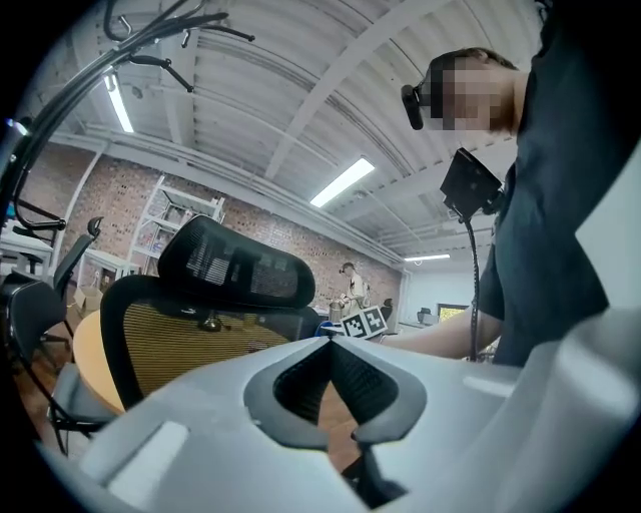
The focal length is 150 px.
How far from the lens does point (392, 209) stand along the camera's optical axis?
2916mm

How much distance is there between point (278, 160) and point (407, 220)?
287.7 centimetres

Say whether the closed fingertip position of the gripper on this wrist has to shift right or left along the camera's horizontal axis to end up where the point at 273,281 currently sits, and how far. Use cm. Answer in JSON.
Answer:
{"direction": "left", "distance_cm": 13.7}

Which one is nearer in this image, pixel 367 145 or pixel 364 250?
pixel 367 145

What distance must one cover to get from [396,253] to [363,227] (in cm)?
132.4

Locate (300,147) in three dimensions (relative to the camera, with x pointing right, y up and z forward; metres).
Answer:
(-0.382, 1.697, 1.950)

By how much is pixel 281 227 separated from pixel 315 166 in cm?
134.8

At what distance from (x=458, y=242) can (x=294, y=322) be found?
15.685 feet

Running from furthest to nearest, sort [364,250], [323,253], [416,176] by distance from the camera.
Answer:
[364,250] → [323,253] → [416,176]

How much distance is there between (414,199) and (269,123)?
105.22 inches

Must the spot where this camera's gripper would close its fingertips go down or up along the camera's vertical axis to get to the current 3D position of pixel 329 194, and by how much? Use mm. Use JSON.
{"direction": "up", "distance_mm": 987}

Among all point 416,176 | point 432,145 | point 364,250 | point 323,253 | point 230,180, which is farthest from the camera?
point 364,250

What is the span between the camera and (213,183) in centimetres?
223.4

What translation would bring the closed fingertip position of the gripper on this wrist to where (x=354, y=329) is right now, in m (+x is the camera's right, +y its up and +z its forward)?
(0.058, -0.111, 0.231)

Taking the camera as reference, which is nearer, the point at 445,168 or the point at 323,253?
the point at 445,168

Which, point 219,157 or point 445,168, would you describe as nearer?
point 445,168

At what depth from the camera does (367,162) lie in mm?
1372

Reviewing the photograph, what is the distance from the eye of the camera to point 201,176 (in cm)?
210.1

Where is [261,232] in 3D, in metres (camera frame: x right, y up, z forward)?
(-1.228, 0.528, 2.729)

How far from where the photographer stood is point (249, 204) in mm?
2623

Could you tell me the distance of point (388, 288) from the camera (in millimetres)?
4923

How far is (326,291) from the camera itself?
3474 millimetres

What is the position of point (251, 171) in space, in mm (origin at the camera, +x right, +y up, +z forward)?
(-1474, 1761, 2570)

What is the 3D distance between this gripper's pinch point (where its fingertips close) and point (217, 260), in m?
0.265

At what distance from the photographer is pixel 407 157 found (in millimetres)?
1750

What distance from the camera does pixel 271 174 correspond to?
223.2 cm

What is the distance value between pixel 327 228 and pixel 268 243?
141.5 centimetres
